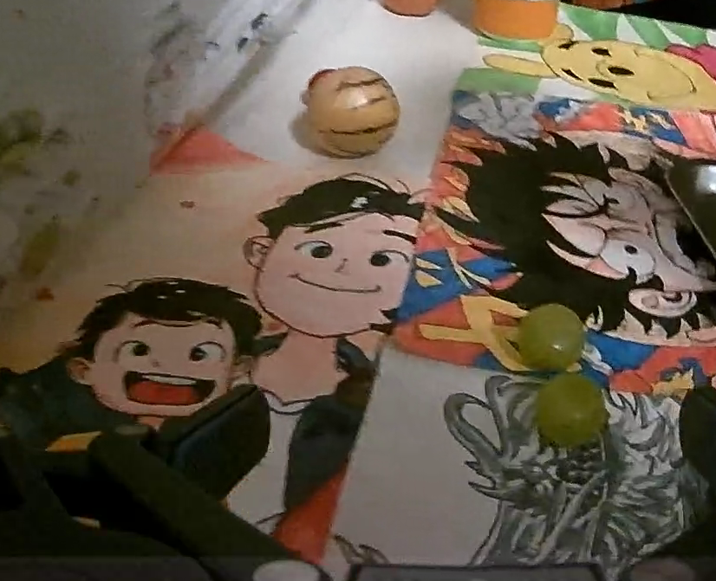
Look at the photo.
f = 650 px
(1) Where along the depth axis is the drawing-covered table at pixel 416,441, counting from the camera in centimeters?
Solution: approximately 22.1 cm
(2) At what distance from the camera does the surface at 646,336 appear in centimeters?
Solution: approximately 26.4 cm
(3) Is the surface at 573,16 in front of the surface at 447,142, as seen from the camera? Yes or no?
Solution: no
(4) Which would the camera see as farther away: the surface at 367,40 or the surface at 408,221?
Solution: the surface at 367,40
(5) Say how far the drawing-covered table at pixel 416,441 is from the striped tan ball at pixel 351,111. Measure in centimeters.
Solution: approximately 20.0 cm
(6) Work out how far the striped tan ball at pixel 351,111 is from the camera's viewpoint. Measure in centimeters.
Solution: approximately 34.9 cm
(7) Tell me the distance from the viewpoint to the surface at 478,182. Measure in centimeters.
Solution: approximately 35.7 cm
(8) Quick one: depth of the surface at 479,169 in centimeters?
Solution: approximately 36.8 cm
